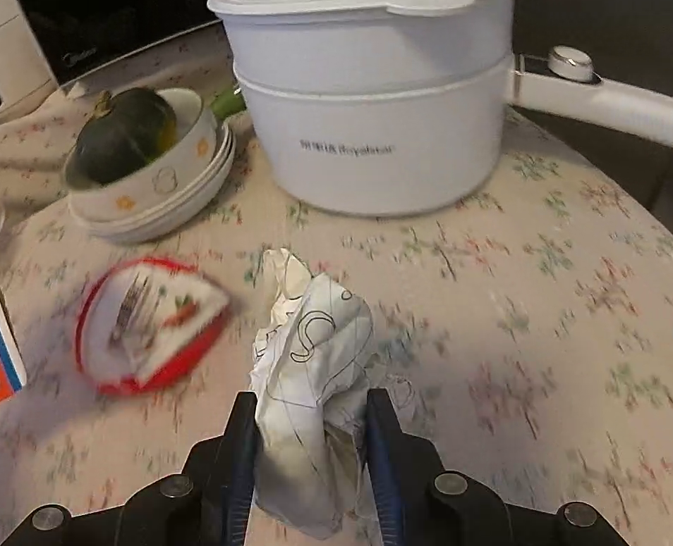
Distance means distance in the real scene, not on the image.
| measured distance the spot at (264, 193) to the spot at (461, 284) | 19.3 cm |
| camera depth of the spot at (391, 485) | 8.0 cm |
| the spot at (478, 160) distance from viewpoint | 31.4 cm |
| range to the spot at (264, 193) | 38.1 cm |
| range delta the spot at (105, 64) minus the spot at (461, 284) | 9.1 cm |
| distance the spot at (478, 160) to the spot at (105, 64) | 38.8 cm |
